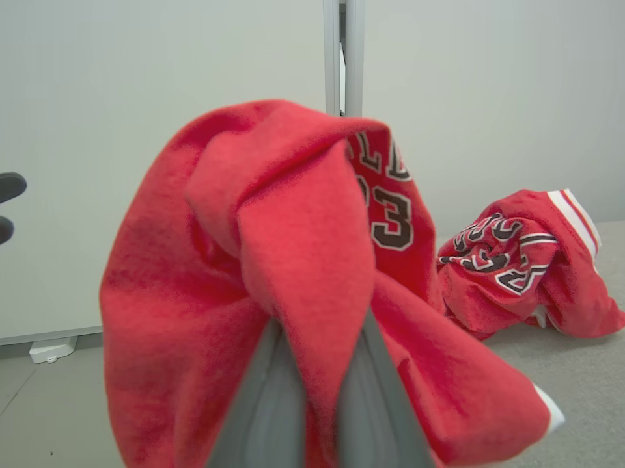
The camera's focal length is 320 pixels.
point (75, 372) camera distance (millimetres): 765
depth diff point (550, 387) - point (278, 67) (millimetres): -375
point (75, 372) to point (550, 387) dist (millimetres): 946
